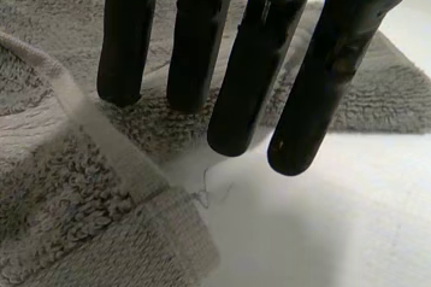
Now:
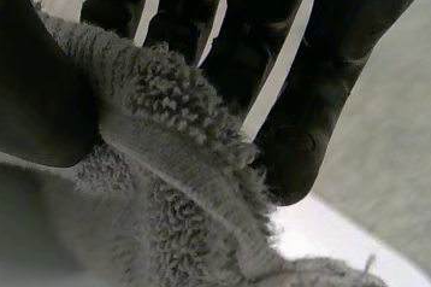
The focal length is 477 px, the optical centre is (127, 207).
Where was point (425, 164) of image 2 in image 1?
out of view
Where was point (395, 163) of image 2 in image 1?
out of view
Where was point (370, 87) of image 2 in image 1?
out of view
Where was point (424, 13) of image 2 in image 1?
out of view
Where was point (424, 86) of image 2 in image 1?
out of view
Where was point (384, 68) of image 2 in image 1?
out of view
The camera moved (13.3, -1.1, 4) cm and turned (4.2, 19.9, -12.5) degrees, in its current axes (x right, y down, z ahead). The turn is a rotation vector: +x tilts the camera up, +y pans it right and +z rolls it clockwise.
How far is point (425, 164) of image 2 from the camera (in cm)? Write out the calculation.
Match in image 1: out of view, so can't triangulate
Estimated depth ≈ 58.1 cm
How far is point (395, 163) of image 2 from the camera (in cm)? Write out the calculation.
Match in image 1: out of view, so can't triangulate
Estimated depth ≈ 59.2 cm
